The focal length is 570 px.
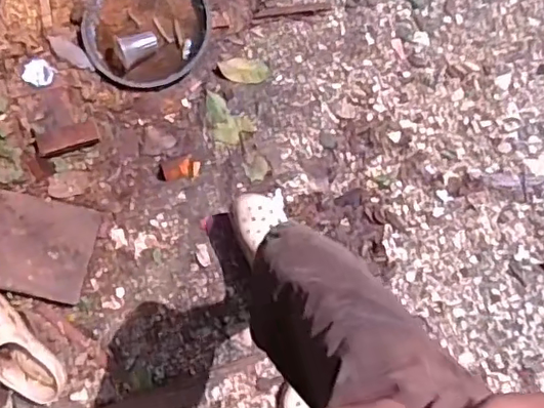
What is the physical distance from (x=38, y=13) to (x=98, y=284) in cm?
65.8

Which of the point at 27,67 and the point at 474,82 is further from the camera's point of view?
the point at 474,82

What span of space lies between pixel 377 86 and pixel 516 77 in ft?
1.09

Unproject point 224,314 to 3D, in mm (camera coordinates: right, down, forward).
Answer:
(-110, 246, 1278)

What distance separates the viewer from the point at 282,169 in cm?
134.0

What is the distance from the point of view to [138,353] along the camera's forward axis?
1.24 metres

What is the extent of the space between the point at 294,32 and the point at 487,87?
0.47 metres

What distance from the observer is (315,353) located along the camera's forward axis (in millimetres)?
622

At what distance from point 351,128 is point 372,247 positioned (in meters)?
0.28

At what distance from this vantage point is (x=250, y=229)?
119.2 centimetres

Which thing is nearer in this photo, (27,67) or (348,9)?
(27,67)

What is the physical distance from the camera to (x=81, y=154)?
4.165ft

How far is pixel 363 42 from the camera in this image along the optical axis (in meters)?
1.41

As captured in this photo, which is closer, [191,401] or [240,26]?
[191,401]

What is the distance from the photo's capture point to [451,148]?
1399mm

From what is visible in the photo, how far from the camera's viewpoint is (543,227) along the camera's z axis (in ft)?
4.55

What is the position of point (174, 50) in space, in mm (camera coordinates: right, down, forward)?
(-231, -359, 1323)

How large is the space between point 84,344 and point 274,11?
89.5 centimetres

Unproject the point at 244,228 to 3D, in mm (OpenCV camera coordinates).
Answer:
(-62, 50, 1194)

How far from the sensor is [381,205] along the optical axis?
1.35 metres

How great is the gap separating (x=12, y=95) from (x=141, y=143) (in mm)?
321
